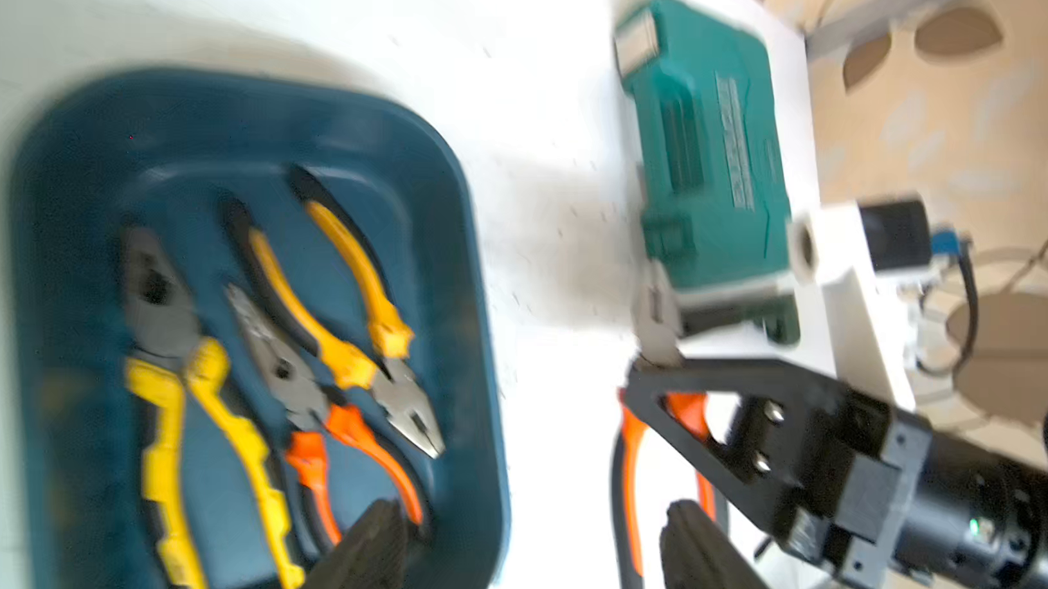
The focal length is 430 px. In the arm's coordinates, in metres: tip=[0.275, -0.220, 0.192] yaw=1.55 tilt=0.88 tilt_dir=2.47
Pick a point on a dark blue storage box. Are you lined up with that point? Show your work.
Dark blue storage box: pixel (241, 112)
Spot straight below the gripper: (350, 432)
Offset right in the picture ≈ -0.063 m
Offset up in the picture ≈ 0.135 m
Picture right, in the arm's axes = (cos(yaw), sin(yaw)) = (cos(1.55), sin(1.55)) = (0.021, 1.000)
Picture up, in the arm's axes = (-sin(yaw), cos(yaw)) = (-1.000, 0.021)
Move = offset right × picture right + offset up × picture up = -0.063 × (0.021, 1.000) + 0.135 × (-1.000, 0.021) = (-0.136, -0.060) m
New position = tip + move = (0.275, -0.220) + (-0.136, -0.060) = (0.139, -0.280) m
Length of the move = √((-0.136)² + (-0.060)²) = 0.149 m
Lined up (within 0.02 m)? 0.149 ≥ 0.02, so no
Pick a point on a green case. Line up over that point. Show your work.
Green case: pixel (708, 161)
Spot straight below the gripper: (350, 432)
Offset right in the picture ≈ 0.270 m
Offset up in the picture ≈ 0.196 m
Picture right, in the arm's axes = (cos(yaw), sin(yaw)) = (cos(1.55), sin(1.55)) = (0.021, 1.000)
Picture up, in the arm's axes = (-sin(yaw), cos(yaw)) = (-1.000, 0.021)
Move = offset right × picture right + offset up × picture up = 0.270 × (0.021, 1.000) + 0.196 × (-1.000, 0.021) = (-0.190, 0.274) m
New position = tip + move = (0.275, -0.220) + (-0.190, 0.274) = (0.085, 0.054) m
Length of the move = √((-0.190)² + 0.274²) = 0.333 m
Lined up before moving (within 0.02 m)? 0.333 ≥ 0.02, so no
